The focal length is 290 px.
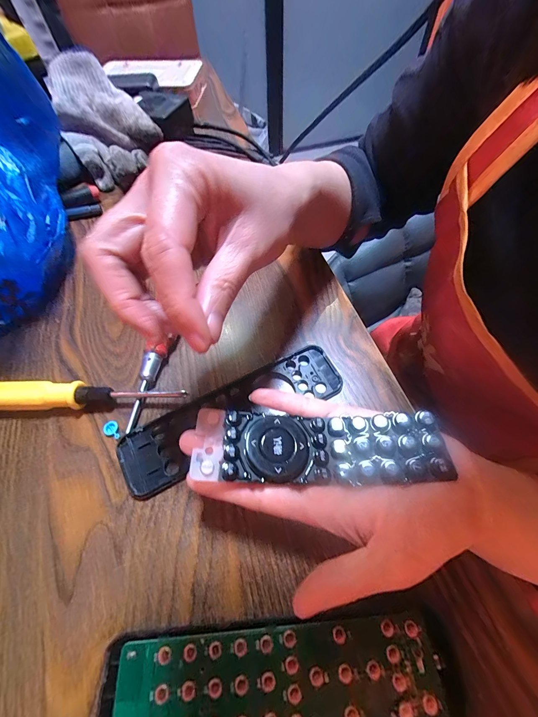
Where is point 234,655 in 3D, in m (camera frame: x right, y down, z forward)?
(-0.017, 0.143, 0.139)

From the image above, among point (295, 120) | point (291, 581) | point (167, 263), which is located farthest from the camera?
point (295, 120)

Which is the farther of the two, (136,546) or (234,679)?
(136,546)

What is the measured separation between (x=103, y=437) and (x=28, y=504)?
0.057 metres

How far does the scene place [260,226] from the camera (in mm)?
135

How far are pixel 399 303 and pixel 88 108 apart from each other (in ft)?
1.957

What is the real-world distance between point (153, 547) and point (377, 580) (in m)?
0.128

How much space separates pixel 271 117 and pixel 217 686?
6.215 feet

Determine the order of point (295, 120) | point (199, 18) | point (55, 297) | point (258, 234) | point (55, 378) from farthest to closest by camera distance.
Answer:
point (295, 120) > point (199, 18) > point (55, 297) > point (55, 378) > point (258, 234)

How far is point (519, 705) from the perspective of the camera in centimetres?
13.7

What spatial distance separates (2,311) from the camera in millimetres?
254

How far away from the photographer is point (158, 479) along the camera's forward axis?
0.625ft

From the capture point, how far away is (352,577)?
0.130 meters

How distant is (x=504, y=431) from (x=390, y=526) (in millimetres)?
139

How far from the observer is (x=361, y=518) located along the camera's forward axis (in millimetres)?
143

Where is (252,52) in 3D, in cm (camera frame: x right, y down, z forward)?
(-6.4, -120.9, 114.5)

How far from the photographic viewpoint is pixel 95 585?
0.166 meters

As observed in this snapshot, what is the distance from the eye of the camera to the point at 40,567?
17.1cm

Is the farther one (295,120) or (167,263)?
(295,120)

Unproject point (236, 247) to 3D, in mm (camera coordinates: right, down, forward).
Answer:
(-15, -50, 131)

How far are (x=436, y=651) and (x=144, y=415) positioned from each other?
217mm

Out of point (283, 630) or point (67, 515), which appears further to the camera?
point (67, 515)

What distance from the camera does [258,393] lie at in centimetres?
17.8
